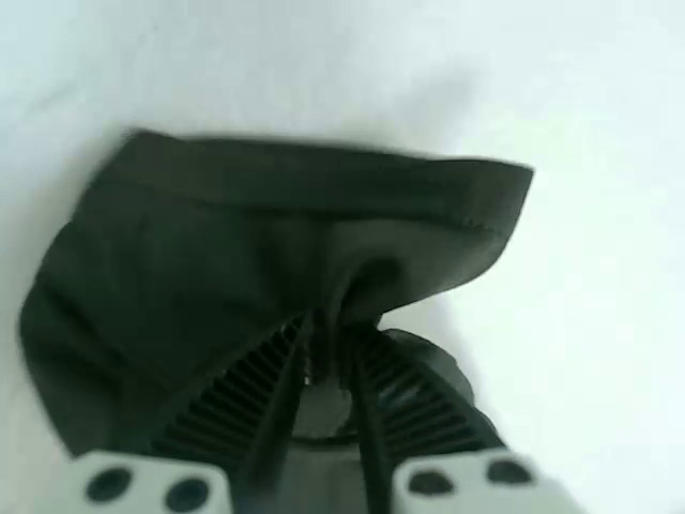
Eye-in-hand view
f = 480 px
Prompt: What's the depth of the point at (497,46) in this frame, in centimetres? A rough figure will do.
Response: 15

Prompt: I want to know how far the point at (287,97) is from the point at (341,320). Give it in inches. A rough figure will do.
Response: 3

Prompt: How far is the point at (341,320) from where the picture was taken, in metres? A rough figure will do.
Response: 0.13

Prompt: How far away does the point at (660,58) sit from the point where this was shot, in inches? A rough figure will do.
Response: 6

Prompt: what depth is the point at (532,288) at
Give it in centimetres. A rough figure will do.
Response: 17

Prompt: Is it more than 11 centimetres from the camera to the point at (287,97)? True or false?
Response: true

